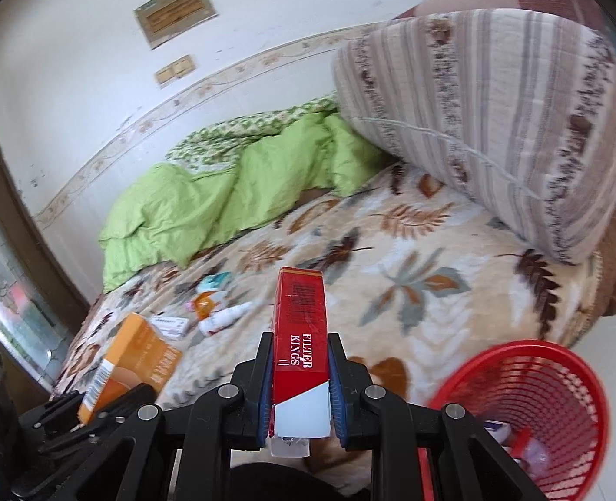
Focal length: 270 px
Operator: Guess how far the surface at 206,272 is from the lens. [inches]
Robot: ~26.1 inches
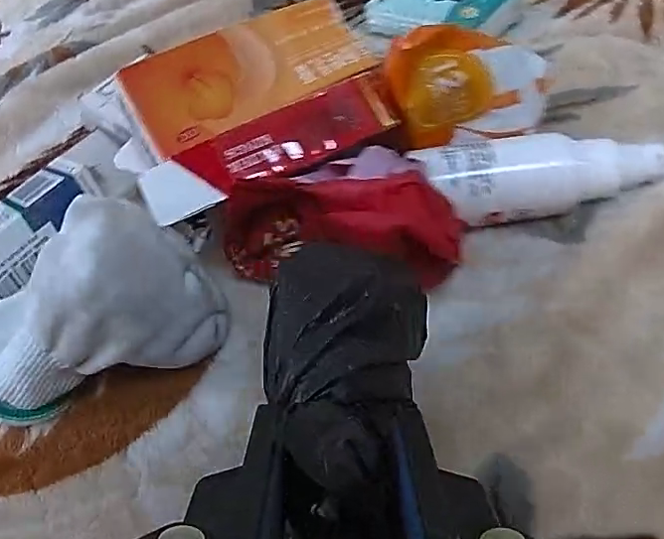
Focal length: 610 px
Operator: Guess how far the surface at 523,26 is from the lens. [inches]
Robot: ~11.9 inches
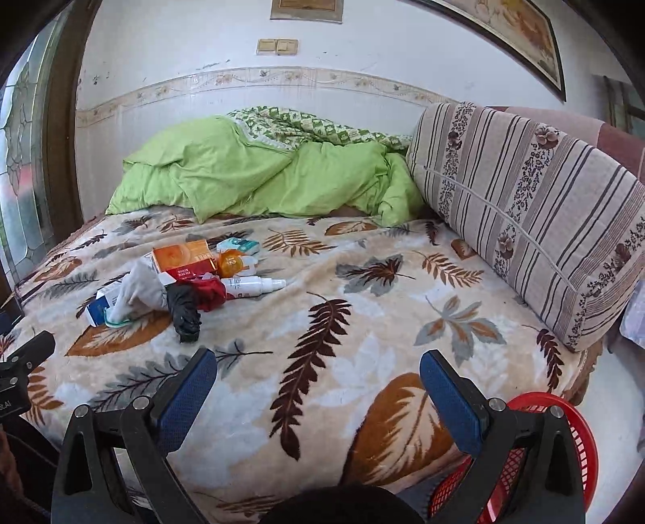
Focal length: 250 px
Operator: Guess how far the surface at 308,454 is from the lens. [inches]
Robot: ~6.9 inches
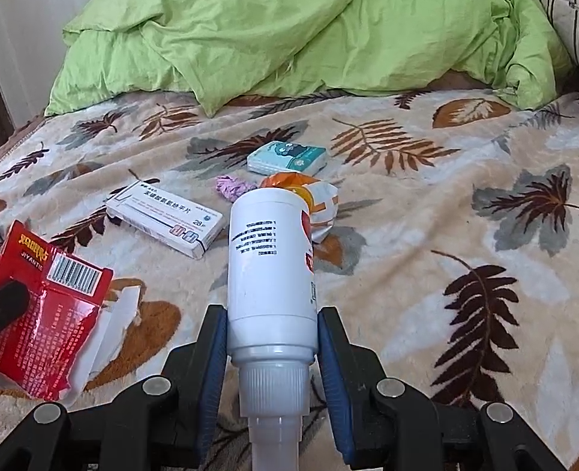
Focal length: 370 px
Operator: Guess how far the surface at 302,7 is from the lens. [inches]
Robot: ~21.8 inches
